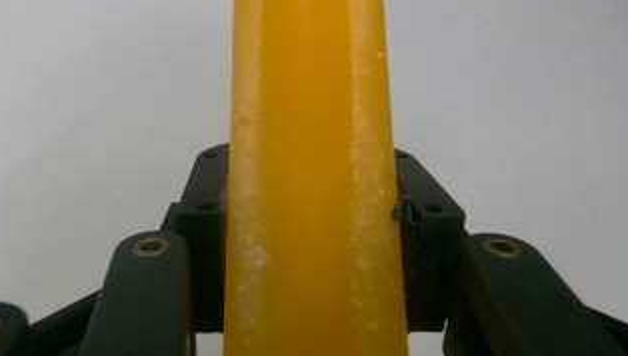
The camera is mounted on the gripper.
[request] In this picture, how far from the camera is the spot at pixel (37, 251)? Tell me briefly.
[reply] Around 19.0 cm.
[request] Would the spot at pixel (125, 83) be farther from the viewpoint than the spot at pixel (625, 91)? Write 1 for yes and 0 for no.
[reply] 0
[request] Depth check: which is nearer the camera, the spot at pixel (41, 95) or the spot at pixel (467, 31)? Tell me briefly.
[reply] The spot at pixel (41, 95), by the look of it.
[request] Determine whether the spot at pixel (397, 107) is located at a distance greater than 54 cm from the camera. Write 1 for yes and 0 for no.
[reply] 0
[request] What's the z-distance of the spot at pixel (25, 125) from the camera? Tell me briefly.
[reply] 21.1 cm.
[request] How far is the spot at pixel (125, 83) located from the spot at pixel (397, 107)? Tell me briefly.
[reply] Close to 14.8 cm.
